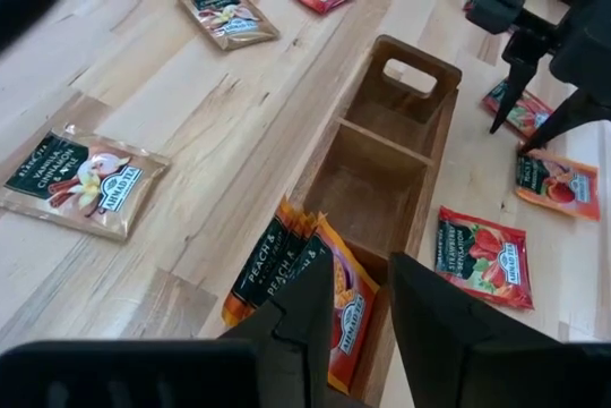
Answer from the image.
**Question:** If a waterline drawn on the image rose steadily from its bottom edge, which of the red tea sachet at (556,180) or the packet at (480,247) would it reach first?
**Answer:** The packet.

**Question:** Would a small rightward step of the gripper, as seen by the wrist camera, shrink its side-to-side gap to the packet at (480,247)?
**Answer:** Yes.

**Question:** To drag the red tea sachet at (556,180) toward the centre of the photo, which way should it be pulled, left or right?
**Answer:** Left.

